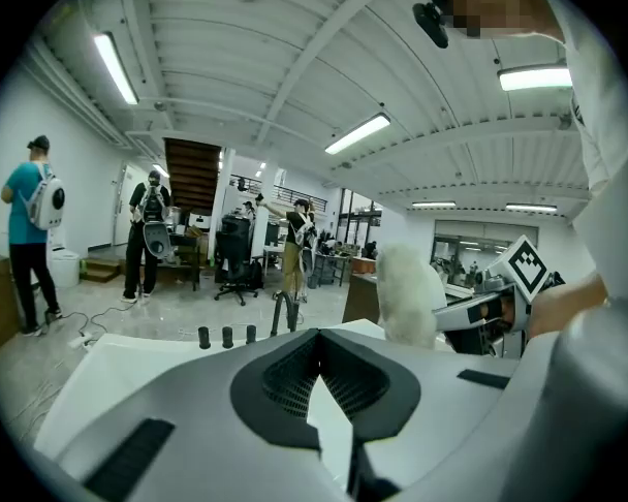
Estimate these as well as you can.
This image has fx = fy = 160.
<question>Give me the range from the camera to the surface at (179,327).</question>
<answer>Approx. 47.6 in.</answer>
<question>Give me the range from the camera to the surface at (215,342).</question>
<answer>Approx. 21.7 in.</answer>
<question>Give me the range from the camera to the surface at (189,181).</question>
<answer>Approx. 120.4 in.</answer>
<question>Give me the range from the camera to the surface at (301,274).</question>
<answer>Approx. 94.8 in.</answer>
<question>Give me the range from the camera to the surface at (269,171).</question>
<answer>Approx. 113.1 in.</answer>
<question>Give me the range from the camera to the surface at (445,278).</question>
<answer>Approx. 139.9 in.</answer>
